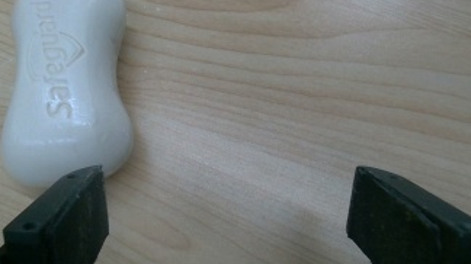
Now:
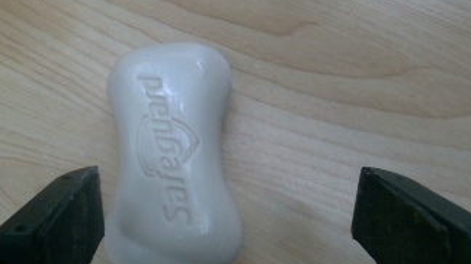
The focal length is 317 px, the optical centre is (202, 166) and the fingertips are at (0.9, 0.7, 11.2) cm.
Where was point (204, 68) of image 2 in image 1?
out of view
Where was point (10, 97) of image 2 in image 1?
out of view
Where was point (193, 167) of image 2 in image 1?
[77, 70]
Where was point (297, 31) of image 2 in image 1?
out of view
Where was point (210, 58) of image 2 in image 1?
out of view
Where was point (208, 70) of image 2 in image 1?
out of view
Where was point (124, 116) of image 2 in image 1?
[18, 37]
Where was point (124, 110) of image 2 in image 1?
[18, 32]
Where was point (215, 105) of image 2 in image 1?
[104, 24]
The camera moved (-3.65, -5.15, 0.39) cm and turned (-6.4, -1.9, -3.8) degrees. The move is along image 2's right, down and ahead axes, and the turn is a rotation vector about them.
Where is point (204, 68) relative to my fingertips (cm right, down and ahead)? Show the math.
In image 1: out of view, so can't triangulate
Depth by eye ≈ 11.9 cm
Right of the camera = (x - centre x) × depth / focal length = (204 - 202) × 11.9 / 317 = 0.1 cm
Down from the camera = (y - centre y) × depth / focal length = (68 - 166) × 11.9 / 317 = -3.7 cm
From the fingertips = (right, down, depth) - fingertips = (0.1, -3.7, 11.9) - (0.9, 0.7, 11.2) = (-0.8, -4.4, 0.7) cm
Between the fingers? no
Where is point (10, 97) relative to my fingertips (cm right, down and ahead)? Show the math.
In image 1: out of view, so can't triangulate
Depth by eye ≈ 15.5 cm
Right of the camera = (x - centre x) × depth / focal length = (10 - 202) × 15.5 / 317 = -9.4 cm
Down from the camera = (y - centre y) × depth / focal length = (97 - 166) × 15.5 / 317 = -3.4 cm
From the fingertips = (right, down, depth) - fingertips = (-9.4, -3.4, 15.5) - (0.9, 0.7, 11.2) = (-10.3, -4.1, 4.3) cm
Between the fingers? no
